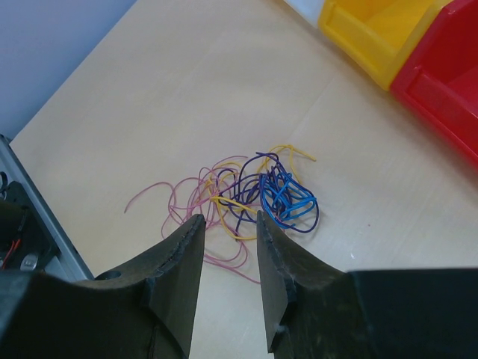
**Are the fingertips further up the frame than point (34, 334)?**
yes

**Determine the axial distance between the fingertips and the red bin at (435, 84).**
~4.3 inches

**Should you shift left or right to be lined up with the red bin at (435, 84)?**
right

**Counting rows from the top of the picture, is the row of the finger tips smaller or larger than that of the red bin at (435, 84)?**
larger

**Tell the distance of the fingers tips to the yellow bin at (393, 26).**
~11.6 inches

